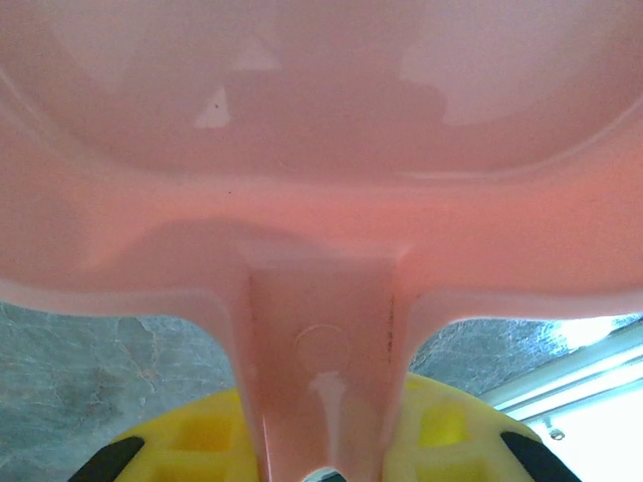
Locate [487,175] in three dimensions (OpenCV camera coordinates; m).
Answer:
(0.032, -0.013, 0.074)

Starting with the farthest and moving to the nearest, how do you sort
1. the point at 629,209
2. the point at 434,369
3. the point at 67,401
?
1. the point at 67,401
2. the point at 434,369
3. the point at 629,209

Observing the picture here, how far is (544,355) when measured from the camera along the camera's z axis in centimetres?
20.8

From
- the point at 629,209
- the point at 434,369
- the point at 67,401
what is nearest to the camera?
the point at 629,209

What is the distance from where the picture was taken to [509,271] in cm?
5.5

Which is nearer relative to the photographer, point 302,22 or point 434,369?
point 302,22

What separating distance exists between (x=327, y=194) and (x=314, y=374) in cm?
3.1

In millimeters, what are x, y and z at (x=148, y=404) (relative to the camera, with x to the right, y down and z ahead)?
(-106, 102, 247)

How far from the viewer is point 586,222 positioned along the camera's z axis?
6.1 centimetres

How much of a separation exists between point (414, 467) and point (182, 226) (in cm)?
5.1

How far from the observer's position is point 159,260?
57mm

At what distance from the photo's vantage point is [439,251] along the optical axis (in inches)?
2.33

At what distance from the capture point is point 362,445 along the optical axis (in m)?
0.071

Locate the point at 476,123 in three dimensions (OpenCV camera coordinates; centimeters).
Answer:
(2.9, -2.2, 7.2)

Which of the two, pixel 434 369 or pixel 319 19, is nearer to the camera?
pixel 319 19

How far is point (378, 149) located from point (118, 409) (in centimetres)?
25.8

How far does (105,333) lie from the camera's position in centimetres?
18.2

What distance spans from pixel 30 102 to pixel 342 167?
59mm

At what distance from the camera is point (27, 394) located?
0.758ft

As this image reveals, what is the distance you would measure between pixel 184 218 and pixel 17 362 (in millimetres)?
200

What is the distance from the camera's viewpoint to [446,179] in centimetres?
7.4

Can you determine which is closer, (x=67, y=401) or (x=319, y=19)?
(x=319, y=19)

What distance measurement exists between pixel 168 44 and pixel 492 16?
0.055 m
